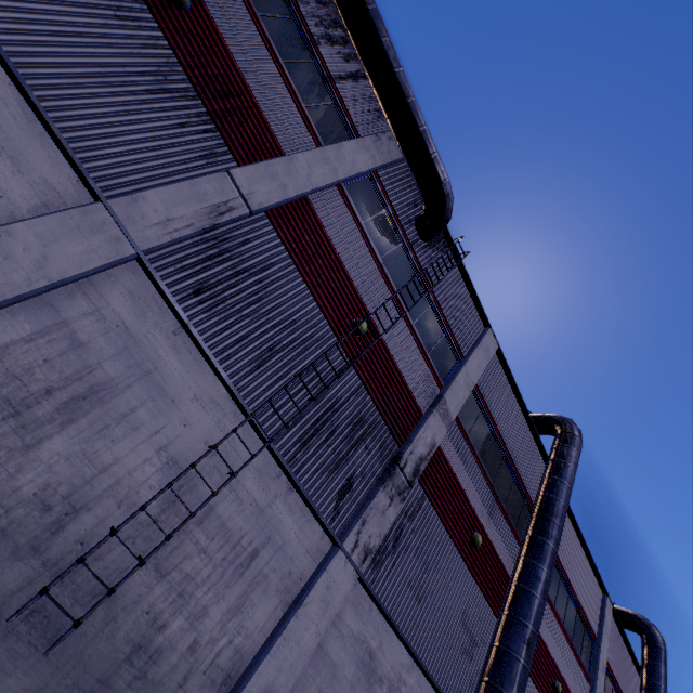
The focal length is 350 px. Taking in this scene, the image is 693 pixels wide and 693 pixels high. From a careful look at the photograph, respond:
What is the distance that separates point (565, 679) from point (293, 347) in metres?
17.7

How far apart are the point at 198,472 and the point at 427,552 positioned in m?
7.12

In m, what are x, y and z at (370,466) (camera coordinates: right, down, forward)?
(0.62, 3.05, 8.83)

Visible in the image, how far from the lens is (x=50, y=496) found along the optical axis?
4832 millimetres

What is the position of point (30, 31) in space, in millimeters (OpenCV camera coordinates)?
(-5028, -5011, 5520)

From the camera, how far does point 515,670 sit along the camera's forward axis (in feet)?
28.0

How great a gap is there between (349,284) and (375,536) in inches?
250

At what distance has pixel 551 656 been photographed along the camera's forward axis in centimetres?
1343

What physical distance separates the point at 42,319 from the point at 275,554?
5708 millimetres

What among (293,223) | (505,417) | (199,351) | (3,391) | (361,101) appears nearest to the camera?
(3,391)

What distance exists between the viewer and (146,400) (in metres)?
5.79

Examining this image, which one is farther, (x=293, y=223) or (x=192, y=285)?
(x=293, y=223)

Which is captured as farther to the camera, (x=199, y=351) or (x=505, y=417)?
(x=505, y=417)

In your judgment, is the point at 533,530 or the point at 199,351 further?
the point at 533,530

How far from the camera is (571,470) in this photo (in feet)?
41.8

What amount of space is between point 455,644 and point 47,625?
396 inches

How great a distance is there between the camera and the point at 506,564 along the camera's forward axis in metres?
12.3

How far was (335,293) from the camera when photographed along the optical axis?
8938 mm

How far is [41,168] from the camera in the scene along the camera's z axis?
210 inches

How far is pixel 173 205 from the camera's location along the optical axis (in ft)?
20.9

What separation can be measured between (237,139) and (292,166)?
1.33 metres

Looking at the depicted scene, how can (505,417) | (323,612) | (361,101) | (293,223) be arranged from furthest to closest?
(505,417) → (361,101) → (293,223) → (323,612)

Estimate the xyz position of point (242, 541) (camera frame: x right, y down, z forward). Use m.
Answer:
(-1.94, 3.64, 6.45)
